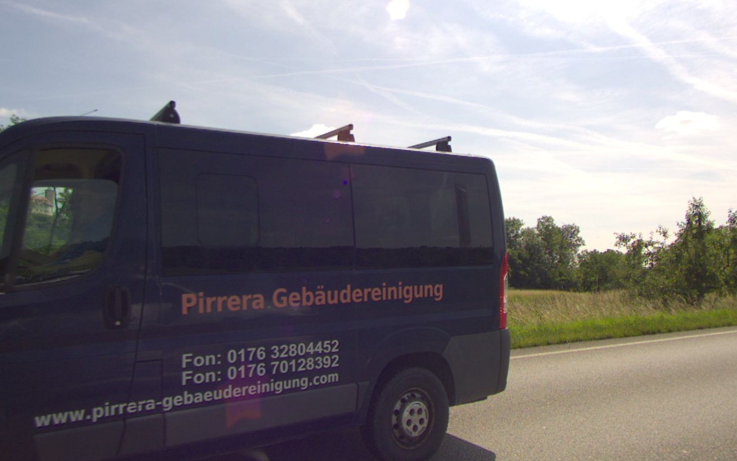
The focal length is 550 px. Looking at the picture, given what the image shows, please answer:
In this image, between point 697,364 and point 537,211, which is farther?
point 697,364

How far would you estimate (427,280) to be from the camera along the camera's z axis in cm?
384

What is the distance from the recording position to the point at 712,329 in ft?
37.4

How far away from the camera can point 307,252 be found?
3.26 meters

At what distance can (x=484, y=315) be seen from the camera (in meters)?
4.19

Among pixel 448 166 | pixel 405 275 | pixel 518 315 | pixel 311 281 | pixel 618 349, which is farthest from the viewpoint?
pixel 618 349

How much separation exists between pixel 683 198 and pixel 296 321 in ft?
85.7

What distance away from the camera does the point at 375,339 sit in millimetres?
3557

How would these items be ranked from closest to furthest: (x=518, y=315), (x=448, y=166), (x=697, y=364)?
(x=448, y=166) → (x=518, y=315) → (x=697, y=364)

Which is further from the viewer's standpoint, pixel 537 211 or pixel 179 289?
pixel 537 211

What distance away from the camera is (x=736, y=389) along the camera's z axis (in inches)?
248

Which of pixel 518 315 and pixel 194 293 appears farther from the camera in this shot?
pixel 518 315

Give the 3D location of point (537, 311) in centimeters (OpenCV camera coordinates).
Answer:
(135, 63, 454)

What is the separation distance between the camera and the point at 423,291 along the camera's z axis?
12.7 ft

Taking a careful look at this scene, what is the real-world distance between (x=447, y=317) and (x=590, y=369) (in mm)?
3896

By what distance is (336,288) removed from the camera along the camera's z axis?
3.45 m

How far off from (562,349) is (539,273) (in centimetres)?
71

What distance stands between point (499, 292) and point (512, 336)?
0.35 metres

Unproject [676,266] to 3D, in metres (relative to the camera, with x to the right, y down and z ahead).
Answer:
(12.55, 1.43, 23.76)

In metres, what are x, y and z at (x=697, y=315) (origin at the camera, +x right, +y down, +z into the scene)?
(7.27, 1.83, 12.88)

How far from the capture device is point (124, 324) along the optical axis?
2669 mm

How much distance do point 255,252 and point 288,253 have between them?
36 centimetres

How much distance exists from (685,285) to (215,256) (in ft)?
77.4
